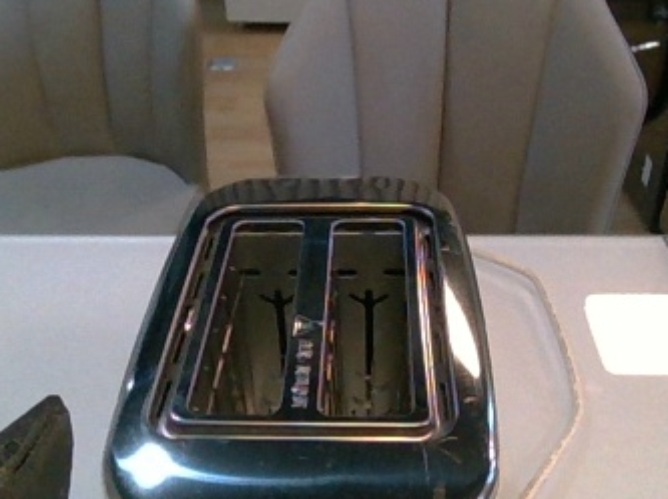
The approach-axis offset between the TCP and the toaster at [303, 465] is 13.3 cm.
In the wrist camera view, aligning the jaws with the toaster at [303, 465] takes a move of 1.9 cm to the left and 14.0 cm down.
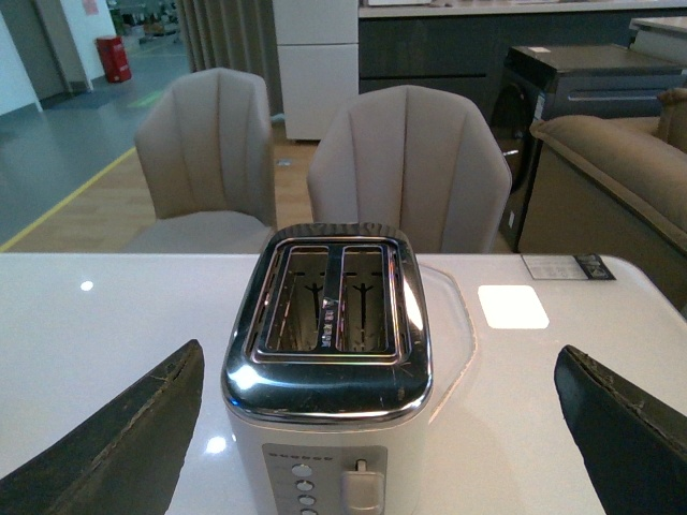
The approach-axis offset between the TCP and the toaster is 14.3 cm.
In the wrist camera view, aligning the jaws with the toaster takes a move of 1.9 cm to the left and 13.9 cm down.
